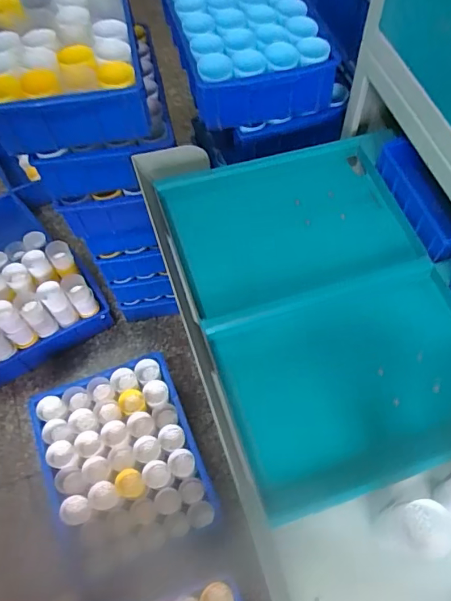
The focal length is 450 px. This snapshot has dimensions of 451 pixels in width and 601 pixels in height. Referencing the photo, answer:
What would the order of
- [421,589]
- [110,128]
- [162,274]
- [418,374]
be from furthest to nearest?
[162,274] > [110,128] > [418,374] > [421,589]

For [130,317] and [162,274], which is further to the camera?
[130,317]

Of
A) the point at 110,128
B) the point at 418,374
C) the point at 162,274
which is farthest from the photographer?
the point at 162,274

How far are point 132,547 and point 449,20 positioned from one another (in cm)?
118.8

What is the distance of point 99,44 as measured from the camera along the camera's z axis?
86.7 centimetres

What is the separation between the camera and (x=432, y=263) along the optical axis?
726 millimetres

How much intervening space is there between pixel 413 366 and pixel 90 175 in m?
0.689

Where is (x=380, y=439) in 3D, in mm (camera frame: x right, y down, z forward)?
(224, 201, 603)

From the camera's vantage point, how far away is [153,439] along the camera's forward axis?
3.554ft

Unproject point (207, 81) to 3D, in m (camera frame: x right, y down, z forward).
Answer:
(-0.026, -0.387, 0.857)

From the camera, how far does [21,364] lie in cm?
129.8

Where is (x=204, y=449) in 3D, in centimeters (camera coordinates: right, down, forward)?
(-5.3, 41.3, 120.8)

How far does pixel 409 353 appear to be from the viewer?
678mm

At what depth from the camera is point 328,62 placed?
84.7cm

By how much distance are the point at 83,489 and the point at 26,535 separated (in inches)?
9.44

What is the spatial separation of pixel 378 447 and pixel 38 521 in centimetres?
93.2

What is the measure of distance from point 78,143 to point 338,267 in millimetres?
511

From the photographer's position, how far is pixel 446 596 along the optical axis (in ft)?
1.736

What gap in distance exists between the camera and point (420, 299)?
2.337ft

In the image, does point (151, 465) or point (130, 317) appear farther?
point (130, 317)

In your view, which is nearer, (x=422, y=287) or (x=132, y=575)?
(x=422, y=287)

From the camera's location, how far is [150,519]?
41.69 inches

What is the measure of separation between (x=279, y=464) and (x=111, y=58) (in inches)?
29.35
